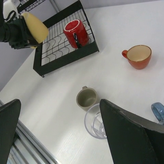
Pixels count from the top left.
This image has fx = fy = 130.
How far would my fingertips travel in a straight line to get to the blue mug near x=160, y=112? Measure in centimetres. 22.8 centimetres
